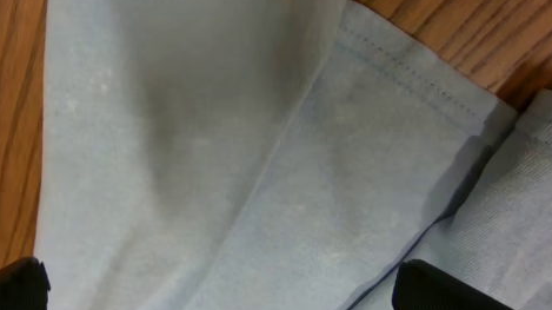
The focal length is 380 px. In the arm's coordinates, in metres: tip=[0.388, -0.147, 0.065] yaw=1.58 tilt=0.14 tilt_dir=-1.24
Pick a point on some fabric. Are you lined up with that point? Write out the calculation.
Fabric: at (268, 138)
Where the gripper would land: (243, 147)
Error right in the picture ≈ 0.010 m
Error up in the picture ≈ 0.005 m
Picture right, in the arm's axes = (cos(yaw), sin(yaw)) = (cos(1.58), sin(1.58)) = (-0.009, 1.000)
Picture up, in the arm's axes = (-sin(yaw), cos(yaw)) = (-1.000, -0.009)
Move = error right × picture right + error up × picture up = 0.010 × (-0.009, 1.000) + 0.005 × (-1.000, -0.009) = (-0.005, 0.010) m
Target = tip + move = (0.388, -0.147) + (-0.005, 0.010) = (0.383, -0.137) m
Distance to move = √((-0.005)² + 0.010²) = 0.011 m
Lined up (within 0.02 m)? 0.011 < 0.02, so yes
